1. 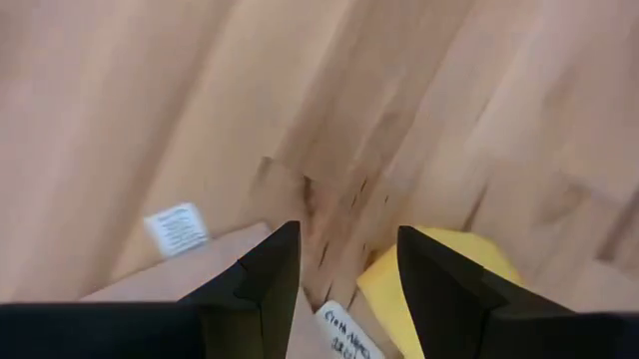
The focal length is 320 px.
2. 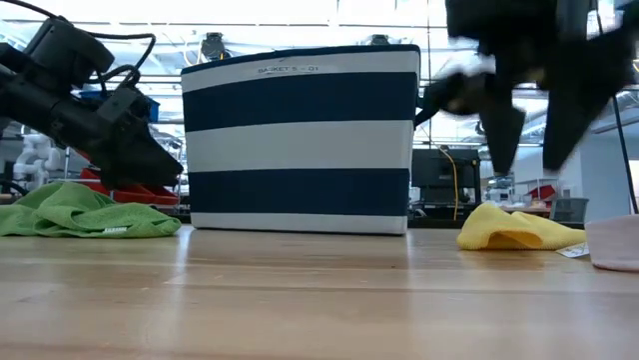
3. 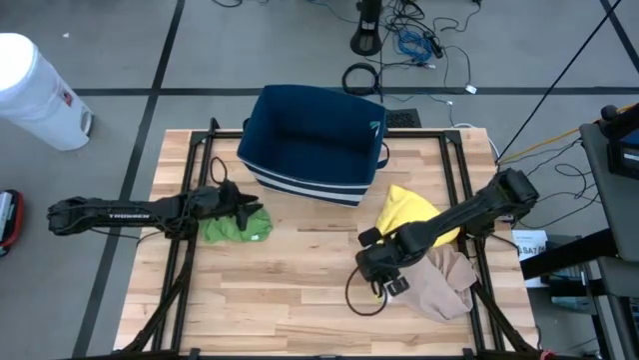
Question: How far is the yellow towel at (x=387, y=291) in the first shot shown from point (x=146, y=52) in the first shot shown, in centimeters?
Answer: 16.1 centimetres

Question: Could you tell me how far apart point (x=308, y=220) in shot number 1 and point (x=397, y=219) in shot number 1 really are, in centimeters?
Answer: 4.4 centimetres

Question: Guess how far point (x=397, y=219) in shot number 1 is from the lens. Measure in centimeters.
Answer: 15.8 centimetres

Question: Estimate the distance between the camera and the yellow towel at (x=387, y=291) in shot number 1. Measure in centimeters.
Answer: 16.2 centimetres

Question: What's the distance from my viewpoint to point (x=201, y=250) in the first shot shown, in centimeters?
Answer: 15.7 centimetres

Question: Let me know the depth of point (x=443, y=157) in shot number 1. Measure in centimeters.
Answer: 15.5 centimetres

